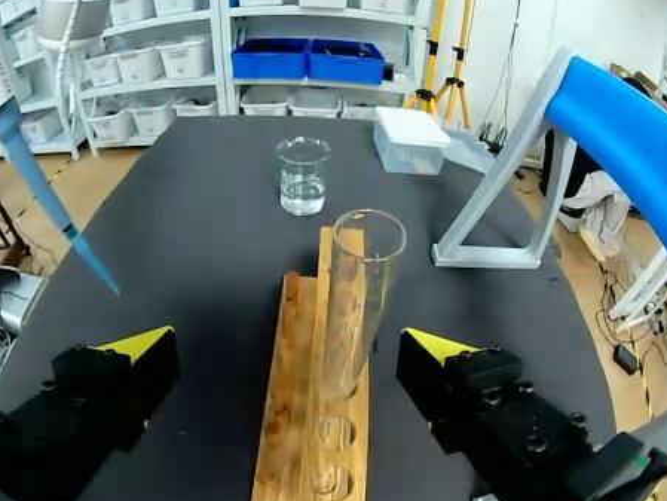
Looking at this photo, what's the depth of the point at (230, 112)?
1708 mm
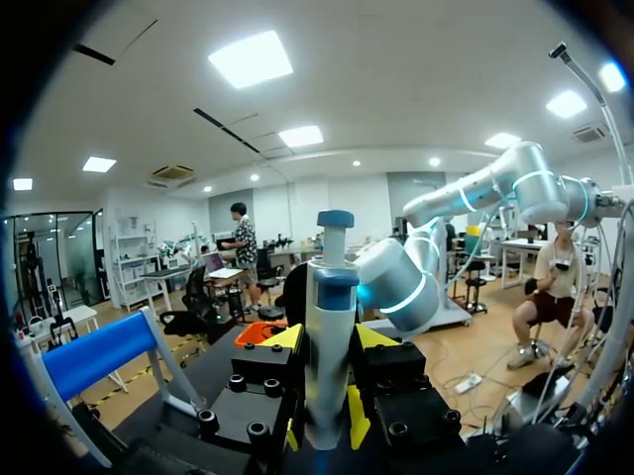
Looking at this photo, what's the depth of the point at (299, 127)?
2622 mm
